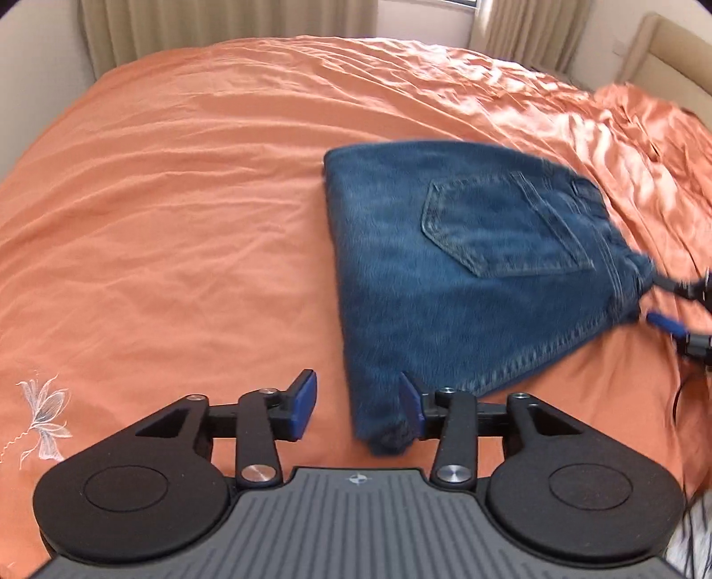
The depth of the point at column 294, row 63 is 57 centimetres.
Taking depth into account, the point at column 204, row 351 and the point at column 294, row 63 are 64 centimetres apart.
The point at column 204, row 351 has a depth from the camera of 22 centimetres.
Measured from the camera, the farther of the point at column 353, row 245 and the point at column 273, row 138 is the point at column 273, row 138.
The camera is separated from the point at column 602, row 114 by 67 centimetres.
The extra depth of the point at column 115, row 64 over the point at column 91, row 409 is 78 centimetres.
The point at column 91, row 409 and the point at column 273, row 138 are 36 centimetres apart.
